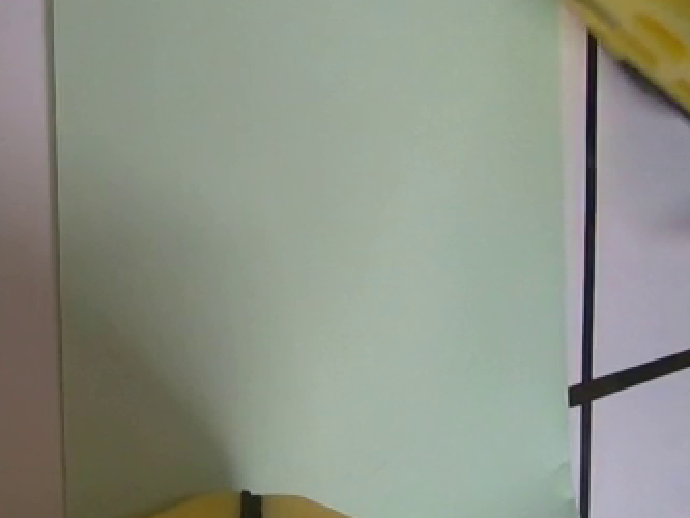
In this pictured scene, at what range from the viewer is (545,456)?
0.455 feet

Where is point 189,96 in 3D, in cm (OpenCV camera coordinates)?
(-1.6, -1.7, 8.2)

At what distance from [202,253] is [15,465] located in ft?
0.091

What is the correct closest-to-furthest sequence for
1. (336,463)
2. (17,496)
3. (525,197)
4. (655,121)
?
(17,496)
(336,463)
(525,197)
(655,121)

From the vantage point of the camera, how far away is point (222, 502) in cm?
8.7

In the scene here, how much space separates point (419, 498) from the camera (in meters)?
0.115

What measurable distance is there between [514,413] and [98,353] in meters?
0.075

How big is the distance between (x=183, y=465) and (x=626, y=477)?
4.10 inches

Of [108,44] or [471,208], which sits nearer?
[108,44]

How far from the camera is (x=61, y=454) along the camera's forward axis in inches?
2.93

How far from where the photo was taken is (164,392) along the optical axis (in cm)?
8.3

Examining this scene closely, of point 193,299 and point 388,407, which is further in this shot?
point 388,407

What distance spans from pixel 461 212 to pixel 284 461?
0.143ft

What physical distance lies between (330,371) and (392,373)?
1.2 centimetres

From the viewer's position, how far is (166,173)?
81 millimetres

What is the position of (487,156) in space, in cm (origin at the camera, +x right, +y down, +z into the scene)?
(2.0, -1.5, 12.1)

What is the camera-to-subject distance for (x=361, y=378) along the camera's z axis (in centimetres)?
10.4

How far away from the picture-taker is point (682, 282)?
17.3 centimetres

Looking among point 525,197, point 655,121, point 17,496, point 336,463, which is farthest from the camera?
point 655,121

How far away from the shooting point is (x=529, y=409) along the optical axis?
0.440 ft

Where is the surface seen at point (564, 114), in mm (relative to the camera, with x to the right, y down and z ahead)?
(35, -23, 136)

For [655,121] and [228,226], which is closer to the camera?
[228,226]
